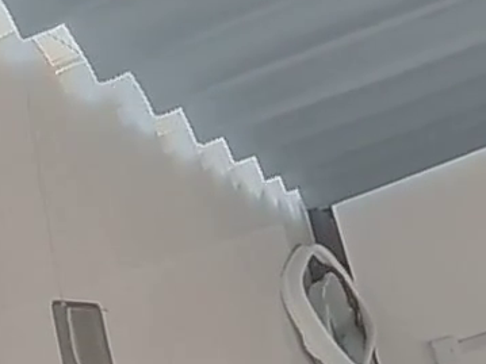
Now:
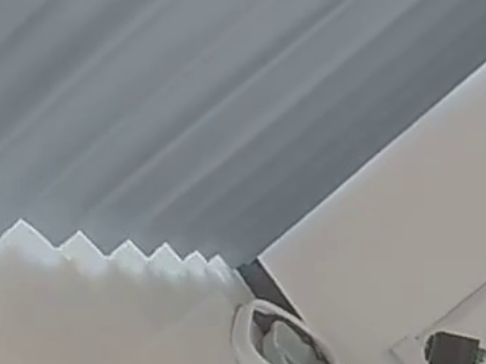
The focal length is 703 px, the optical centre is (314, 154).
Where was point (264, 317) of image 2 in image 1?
[320, 265]
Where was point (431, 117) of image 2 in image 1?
out of view
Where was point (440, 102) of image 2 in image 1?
out of view
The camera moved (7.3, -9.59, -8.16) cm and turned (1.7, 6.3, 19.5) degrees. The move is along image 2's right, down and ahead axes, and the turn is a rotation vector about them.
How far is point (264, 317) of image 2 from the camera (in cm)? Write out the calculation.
Match in image 1: (320, 265)
Lens distortion: small
With the camera's turn undone = (320, 265) rotated by (-1.7, -6.3, -19.5) degrees = (284, 291)
Disparity in y = 291 − 317 = -26 px
Pixels from centre = 291 − 154 = 137 px
Depth = (focal length × move down − pixels from centre × move ahead) / disparity = (703 × (-9.59) − 137 × (-8.16)) / (-26) = (-6741.77 − (-1117.92)) / (-26) = -5623.85 / (-26) = 216.3 cm
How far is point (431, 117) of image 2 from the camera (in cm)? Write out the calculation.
Match in image 1: out of view, so can't triangulate
Estimated depth ≈ 237.4 cm
